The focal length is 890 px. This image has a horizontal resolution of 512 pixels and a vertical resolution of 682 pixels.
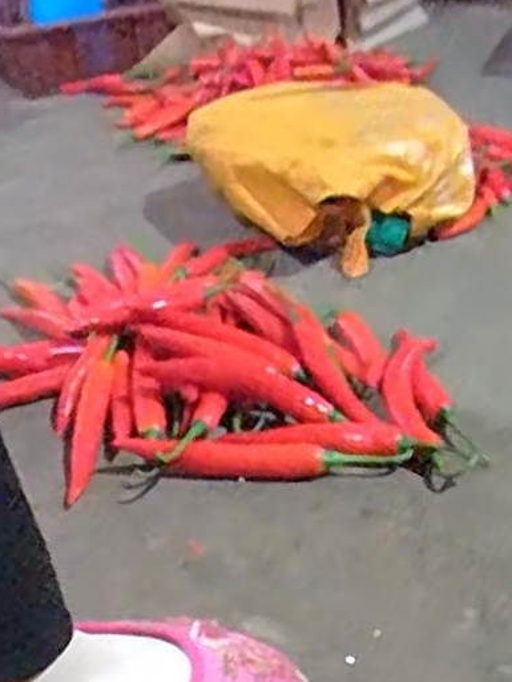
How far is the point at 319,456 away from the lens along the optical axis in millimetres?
594

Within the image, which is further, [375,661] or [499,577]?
[499,577]

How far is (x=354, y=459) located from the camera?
0.595 m

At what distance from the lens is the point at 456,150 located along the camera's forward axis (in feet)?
3.003

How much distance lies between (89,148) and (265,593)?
0.983 meters

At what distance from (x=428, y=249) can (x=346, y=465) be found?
361 millimetres

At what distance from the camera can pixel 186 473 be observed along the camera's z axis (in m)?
0.611

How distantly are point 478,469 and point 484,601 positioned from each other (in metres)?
0.113

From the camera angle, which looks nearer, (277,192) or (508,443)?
(508,443)

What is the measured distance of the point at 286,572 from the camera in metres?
0.523

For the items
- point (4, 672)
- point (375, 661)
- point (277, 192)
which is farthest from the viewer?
point (277, 192)

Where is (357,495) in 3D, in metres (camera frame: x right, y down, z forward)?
(0.067, 0.103, 0.583)

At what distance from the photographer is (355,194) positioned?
83.1cm

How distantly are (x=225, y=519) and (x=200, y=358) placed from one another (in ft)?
0.488

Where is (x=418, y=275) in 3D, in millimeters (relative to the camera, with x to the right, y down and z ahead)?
(156, -62, 865)

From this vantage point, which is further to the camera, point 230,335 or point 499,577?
point 230,335

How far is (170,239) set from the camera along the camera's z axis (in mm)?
1013

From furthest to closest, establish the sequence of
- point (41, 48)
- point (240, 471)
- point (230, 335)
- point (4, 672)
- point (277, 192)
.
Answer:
point (41, 48) > point (277, 192) > point (230, 335) > point (240, 471) > point (4, 672)

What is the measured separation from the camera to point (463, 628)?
18.81 inches

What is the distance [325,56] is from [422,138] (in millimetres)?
546

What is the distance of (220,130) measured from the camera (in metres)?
1.002

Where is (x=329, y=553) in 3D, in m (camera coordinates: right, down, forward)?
(0.045, 0.131, 0.537)

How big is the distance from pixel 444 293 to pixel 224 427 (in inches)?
11.49
